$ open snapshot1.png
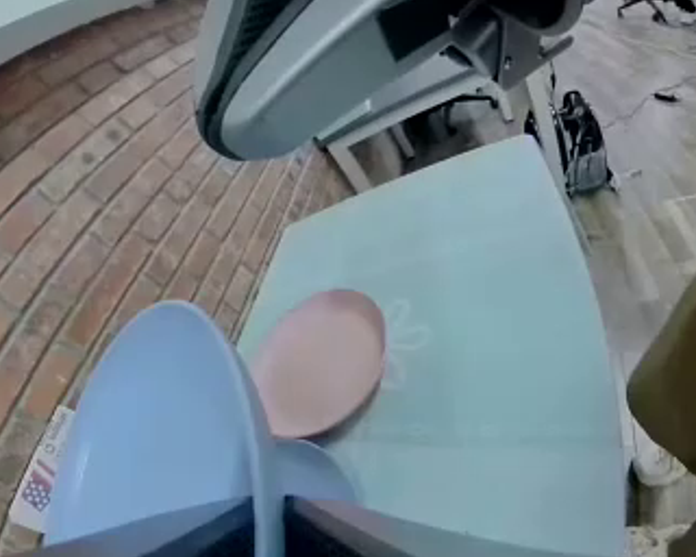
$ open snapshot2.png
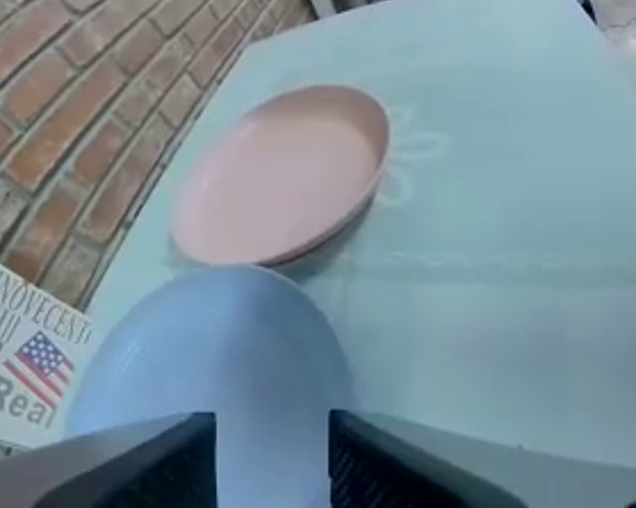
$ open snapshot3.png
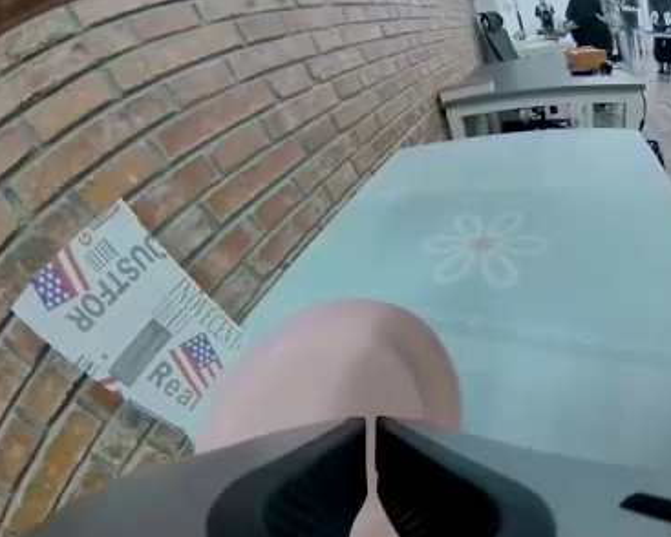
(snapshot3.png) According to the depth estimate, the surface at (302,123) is 603mm from the camera.
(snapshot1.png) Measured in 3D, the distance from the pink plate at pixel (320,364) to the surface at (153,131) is 687mm.
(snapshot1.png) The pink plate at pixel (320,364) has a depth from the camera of 549mm.
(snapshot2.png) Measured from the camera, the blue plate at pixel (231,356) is 289mm away.
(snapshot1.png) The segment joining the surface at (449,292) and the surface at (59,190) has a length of 711mm.
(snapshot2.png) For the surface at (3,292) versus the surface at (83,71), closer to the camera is the surface at (3,292).
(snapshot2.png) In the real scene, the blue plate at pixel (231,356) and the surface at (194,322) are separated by 51mm, point to point.
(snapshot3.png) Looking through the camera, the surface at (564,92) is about 834mm away.
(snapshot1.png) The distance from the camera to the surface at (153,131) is 709mm.
